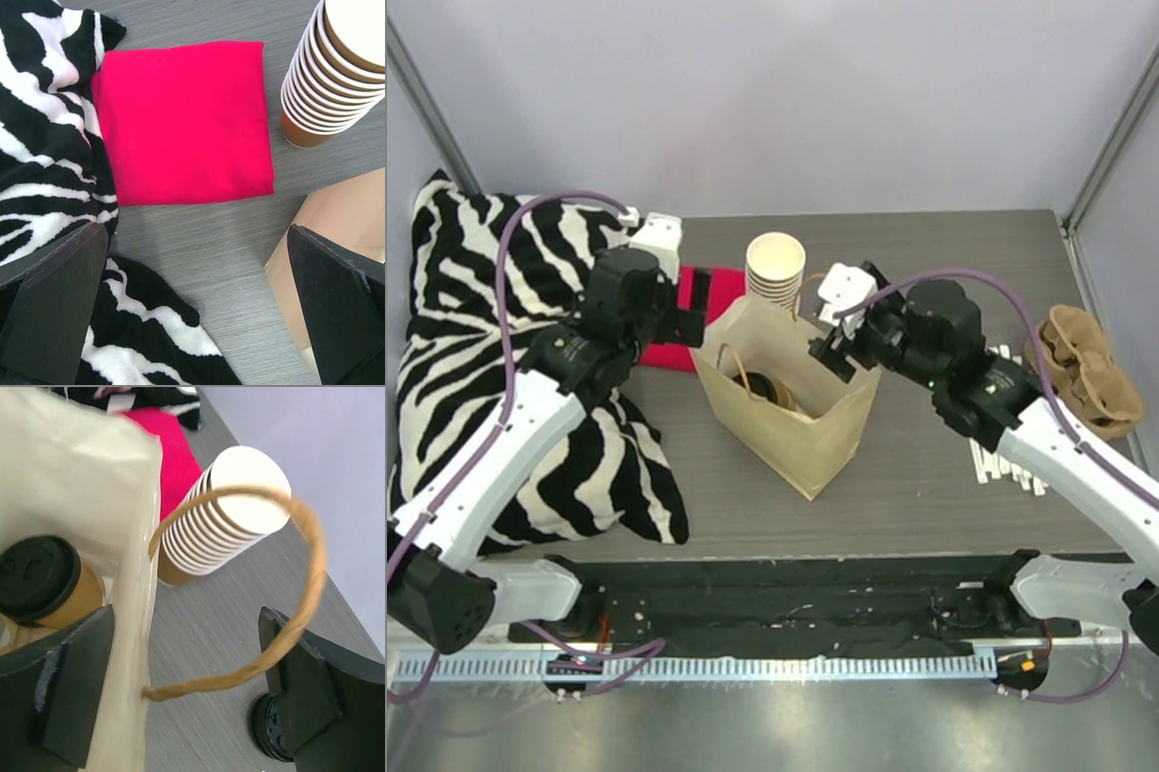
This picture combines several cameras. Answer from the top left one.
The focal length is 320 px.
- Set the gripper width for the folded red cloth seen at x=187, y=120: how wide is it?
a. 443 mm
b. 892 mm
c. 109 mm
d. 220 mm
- d
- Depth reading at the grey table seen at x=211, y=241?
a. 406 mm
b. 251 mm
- a
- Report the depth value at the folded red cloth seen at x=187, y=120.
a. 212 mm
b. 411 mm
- b
